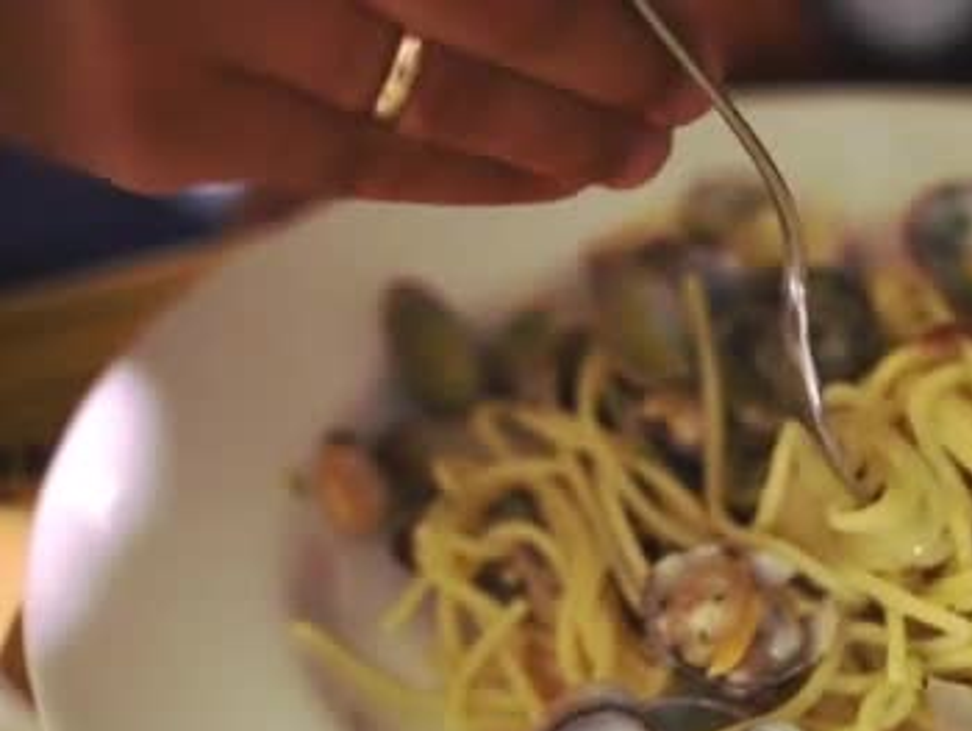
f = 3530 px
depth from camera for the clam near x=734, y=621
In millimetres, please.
Approximately 603 millimetres
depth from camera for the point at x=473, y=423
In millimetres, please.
Approximately 687 millimetres
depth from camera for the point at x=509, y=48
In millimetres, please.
Approximately 565 millimetres
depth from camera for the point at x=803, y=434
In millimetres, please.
Approximately 648 millimetres
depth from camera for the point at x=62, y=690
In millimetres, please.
Approximately 580 millimetres
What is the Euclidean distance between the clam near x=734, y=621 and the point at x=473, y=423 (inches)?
Approximately 4.2 inches
